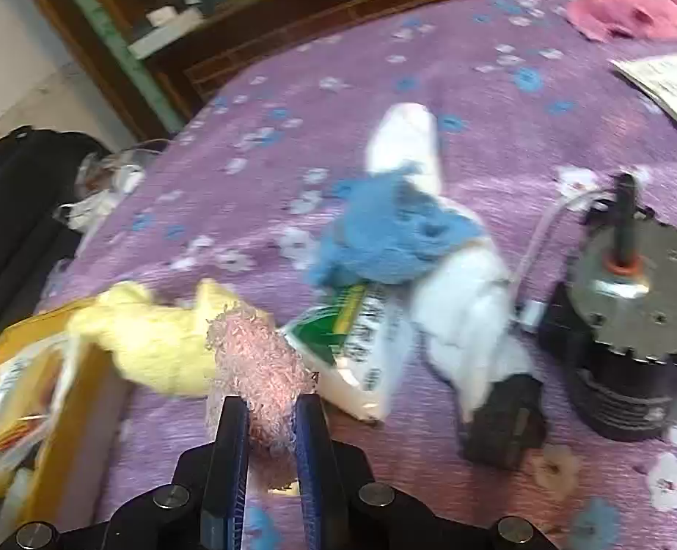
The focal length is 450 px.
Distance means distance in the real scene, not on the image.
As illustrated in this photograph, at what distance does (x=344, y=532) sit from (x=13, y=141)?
1.342 meters

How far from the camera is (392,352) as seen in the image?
18.8cm

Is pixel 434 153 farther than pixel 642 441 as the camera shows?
Yes

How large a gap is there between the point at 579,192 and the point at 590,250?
0.100 metres

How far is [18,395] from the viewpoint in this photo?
200 millimetres

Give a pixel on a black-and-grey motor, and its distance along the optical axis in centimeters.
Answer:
(642, 319), 10.7 centimeters

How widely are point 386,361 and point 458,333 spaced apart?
0.122 ft

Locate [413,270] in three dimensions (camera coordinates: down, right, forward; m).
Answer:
(-0.002, 0.027, 0.165)

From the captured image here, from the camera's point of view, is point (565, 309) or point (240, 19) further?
point (240, 19)

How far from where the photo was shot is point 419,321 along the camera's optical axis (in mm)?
179

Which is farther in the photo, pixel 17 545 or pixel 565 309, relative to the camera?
pixel 565 309

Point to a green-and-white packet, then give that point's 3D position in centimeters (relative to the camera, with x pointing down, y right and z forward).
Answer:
[357, 341], at (2.6, 0.8, 18.2)

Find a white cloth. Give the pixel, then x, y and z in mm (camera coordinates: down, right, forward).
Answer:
[468, 319], at (15, 46, 156)

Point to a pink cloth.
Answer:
(637, 6)

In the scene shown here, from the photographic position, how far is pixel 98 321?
0.219 meters

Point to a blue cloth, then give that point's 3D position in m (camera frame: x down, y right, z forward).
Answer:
(387, 230), at (-0.016, 0.018, 0.164)

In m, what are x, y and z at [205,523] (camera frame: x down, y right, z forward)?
(0.044, -0.022, 0.070)

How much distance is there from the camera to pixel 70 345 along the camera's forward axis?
21.7 cm

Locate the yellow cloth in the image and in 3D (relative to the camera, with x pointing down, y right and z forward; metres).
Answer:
(152,341), at (0.032, -0.089, 0.206)

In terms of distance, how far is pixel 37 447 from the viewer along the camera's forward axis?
16.9 centimetres

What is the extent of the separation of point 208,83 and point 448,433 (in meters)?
1.289

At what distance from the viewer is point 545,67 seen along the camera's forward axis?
32.1 cm

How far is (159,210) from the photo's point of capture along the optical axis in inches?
16.76
